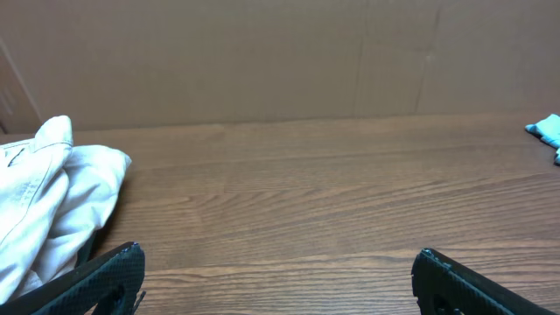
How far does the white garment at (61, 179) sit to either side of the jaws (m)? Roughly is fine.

0.23 to the left

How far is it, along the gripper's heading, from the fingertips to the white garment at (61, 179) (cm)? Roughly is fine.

18

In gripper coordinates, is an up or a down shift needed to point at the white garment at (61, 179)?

down

